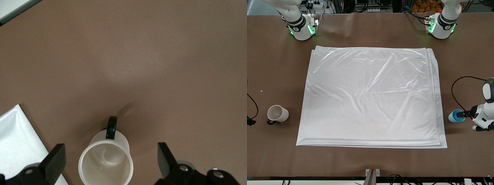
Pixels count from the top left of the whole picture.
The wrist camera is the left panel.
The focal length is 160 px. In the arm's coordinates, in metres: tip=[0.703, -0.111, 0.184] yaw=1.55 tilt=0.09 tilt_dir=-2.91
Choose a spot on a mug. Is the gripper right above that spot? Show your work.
Mug: at (106, 162)
Going straight down, the gripper lands at: (118, 112)
Error right in the image ≈ -0.030 m
Error up in the image ≈ -0.118 m
Image right, in the arm's axes = (cos(yaw), sin(yaw)) = (cos(1.55), sin(1.55)) = (0.021, 1.000)
Image up, in the arm's axes = (-sin(yaw), cos(yaw)) = (-1.000, 0.021)
Move = error right * image right + error up * image up = -0.030 * (0.021, 1.000) + (-0.118) * (-1.000, 0.021) = (0.117, -0.032) m
New position = tip + move = (0.703, -0.111) + (0.117, -0.032) = (0.820, -0.143) m
Distance to move = sqrt(0.117^2 + (-0.032)^2) = 0.121 m
Lined up (within 0.02 m)? 0.121 >= 0.02, so no
